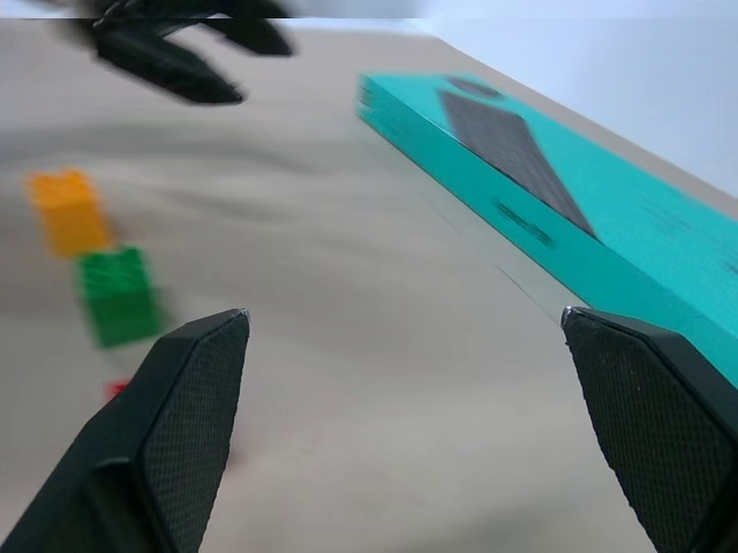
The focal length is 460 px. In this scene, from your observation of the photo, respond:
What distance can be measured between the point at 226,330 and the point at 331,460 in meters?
0.12

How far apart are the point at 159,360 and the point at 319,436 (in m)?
0.14

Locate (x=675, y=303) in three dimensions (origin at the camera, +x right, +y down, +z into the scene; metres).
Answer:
(0.182, 0.016, 0.262)

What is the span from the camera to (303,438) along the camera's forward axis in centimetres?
19.2

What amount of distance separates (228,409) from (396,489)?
116 millimetres

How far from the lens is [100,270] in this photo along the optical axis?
0.675 feet

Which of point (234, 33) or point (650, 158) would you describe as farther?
point (650, 158)

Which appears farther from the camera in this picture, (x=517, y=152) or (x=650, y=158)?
(x=650, y=158)

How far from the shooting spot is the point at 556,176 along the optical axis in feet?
1.16

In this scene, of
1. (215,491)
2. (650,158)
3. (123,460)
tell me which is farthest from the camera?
(650,158)

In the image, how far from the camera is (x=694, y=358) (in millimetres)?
69

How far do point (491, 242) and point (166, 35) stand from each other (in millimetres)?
253

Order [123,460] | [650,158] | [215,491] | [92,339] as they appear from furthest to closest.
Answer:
[650,158], [92,339], [215,491], [123,460]

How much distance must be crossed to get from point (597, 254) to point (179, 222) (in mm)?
271

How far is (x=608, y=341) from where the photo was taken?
0.270ft

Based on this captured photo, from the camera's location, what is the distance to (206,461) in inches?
2.90

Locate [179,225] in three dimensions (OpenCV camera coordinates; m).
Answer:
(-0.116, -0.032, 0.286)

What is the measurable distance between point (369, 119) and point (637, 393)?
0.44m

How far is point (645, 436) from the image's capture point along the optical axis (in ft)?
0.23

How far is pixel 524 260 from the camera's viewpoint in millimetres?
335

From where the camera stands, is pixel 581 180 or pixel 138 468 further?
pixel 581 180

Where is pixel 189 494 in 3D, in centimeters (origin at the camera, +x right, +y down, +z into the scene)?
(-2.6, 3.3, 6.7)

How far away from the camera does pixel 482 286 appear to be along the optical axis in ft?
0.99
